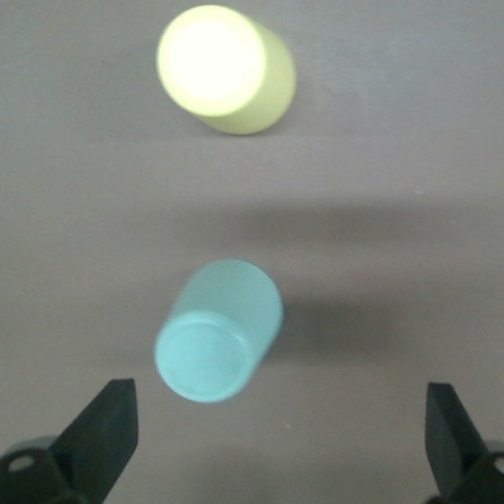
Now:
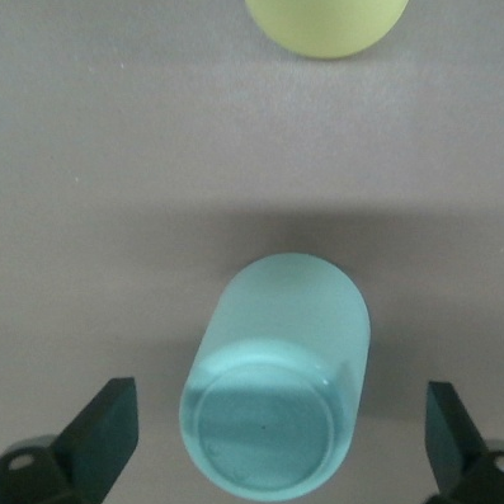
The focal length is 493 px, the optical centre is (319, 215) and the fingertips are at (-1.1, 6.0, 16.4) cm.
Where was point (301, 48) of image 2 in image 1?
[226, 130]
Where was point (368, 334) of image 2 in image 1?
[279, 308]
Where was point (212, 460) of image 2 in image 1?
[174, 379]
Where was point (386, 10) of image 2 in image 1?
[272, 112]
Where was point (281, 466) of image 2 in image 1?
[212, 380]
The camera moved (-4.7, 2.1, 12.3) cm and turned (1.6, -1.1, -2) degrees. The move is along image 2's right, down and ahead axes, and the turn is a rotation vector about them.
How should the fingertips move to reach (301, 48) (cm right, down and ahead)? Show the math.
Match in image 1: (226, 130)
Lens distortion: small
Corrected for the turn = (226, 130) rotated by (-1.6, 1.1, 2) degrees = (239, 141)
Shift in y = 141 − 48 = 93 px
Pixels from centre = 141 − 215 = -74 px
Depth = (focal length × move down − pixels from centre × move ahead) ÷ shift = (493 × 2.1 − (-74) × 12.3) ÷ 93 = (1035.3 − (-910.2)) ÷ 93 = 1945.5 ÷ 93 = 20.9 cm
Right of the camera = (x − centre x) × depth ÷ focal length = (301 − 319) × 20.9 ÷ 493 = -0.8 cm
Down from the camera = (y − centre y) × depth ÷ focal length = (48 − 215) × 20.9 ÷ 493 = -7.1 cm
Offset = (right, down, depth) − fingertips = (-0.8, -7.1, 20.9) − (-1.1, 6.0, 16.4) = (0.3, -13.1, 4.5) cm
Between the fingers? no
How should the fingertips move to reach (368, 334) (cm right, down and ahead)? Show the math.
Match in image 1: (279, 308)
Lens distortion: small
Corrected for the turn = (279, 308) rotated by (-1.6, 1.1, 2) degrees = (285, 321)
Shift in x = 285 − 368 = -83 px
Pixels from centre = 285 − 319 = -34 px
Depth = (focal length × move right − pixels from centre × move ahead) ÷ shift = (493 × (-4.7) − (-34) × 12.3) ÷ (-83) = (-2317.1 − (-418.2)) ÷ (-83) = -1898.9 ÷ (-83) = 22.9 cm
Right of the camera = (x − centre x) × depth ÷ focal length = (368 − 319) × 22.9 ÷ 493 = 2.3 cm
Down from the camera = (y − centre y) × depth ÷ focal length = (334 − 215) × 22.9 ÷ 493 = 5.5 cm
Offset = (right, down, depth) − fingertips = (2.3, 5.5, 22.9) − (-1.1, 6.0, 16.4) = (3.4, -0.5, 6.5) cm
Between the fingers? no
